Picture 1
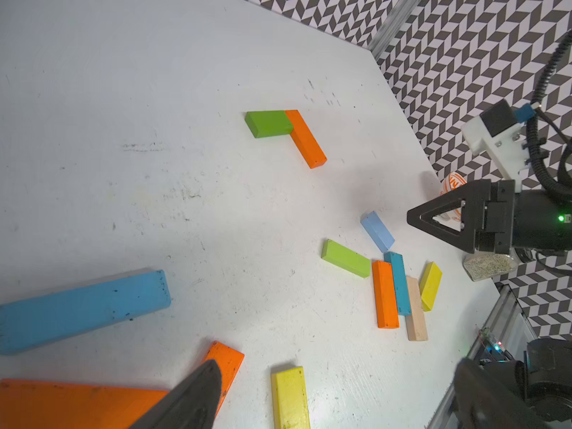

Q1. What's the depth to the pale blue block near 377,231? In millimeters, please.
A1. around 368 mm

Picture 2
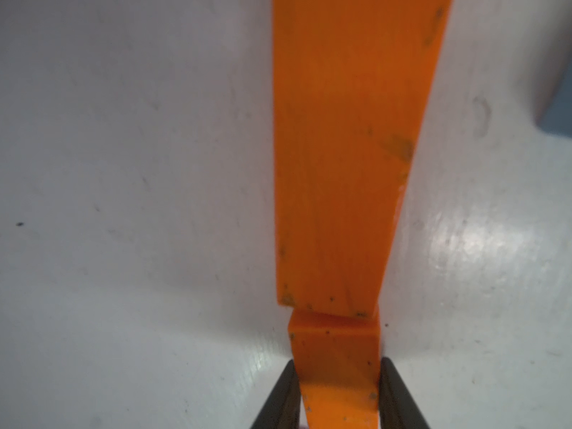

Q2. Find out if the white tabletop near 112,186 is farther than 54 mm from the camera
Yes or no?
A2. yes

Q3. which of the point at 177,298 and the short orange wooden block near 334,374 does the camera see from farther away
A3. the point at 177,298

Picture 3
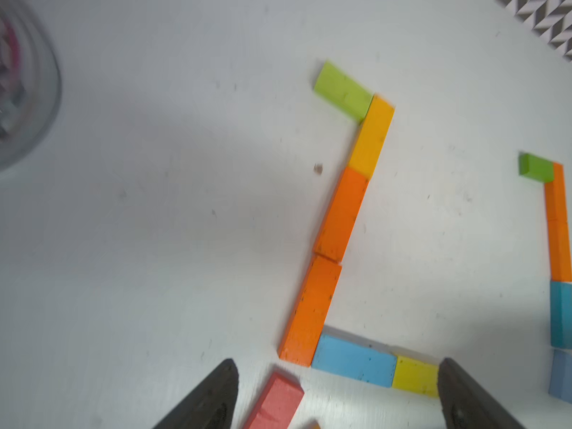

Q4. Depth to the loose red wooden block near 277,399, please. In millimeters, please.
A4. around 195 mm

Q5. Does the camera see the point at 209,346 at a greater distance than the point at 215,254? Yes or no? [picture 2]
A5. yes

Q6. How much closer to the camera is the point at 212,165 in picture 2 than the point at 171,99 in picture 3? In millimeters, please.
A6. 166 mm

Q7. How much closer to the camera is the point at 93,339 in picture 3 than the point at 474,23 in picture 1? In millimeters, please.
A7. 320 mm

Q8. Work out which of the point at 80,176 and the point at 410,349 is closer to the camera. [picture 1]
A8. the point at 80,176

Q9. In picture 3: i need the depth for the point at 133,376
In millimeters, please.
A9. around 193 mm

